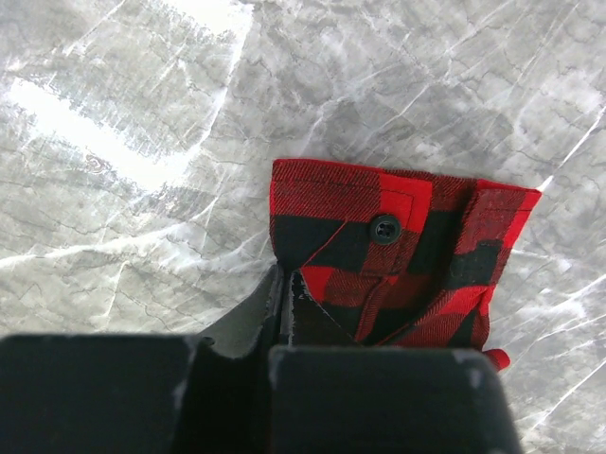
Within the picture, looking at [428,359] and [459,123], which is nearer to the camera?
[428,359]

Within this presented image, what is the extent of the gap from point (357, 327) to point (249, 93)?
0.337 ft

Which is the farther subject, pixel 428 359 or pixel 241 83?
pixel 241 83

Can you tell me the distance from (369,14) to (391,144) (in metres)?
0.043

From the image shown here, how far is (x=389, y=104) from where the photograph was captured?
130mm

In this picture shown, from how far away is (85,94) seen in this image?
119mm

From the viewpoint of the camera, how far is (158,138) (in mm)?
127

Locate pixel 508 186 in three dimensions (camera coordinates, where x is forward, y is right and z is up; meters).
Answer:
(0.142, 0.080, 0.016)

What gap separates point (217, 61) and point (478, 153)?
0.100 meters

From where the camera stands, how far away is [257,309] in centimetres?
9.6

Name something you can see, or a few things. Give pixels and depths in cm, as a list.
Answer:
- buttoned cuff [383,229]: 14.2 cm

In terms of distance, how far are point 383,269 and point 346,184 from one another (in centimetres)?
3.9

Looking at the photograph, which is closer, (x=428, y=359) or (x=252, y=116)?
(x=428, y=359)

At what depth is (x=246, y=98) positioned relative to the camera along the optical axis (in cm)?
12.4

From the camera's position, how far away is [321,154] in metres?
0.134

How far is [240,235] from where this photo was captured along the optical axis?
5.68 inches

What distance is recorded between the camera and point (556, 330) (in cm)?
18.2

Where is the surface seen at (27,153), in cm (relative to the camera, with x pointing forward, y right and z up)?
(12.5, -9.3, 2.6)
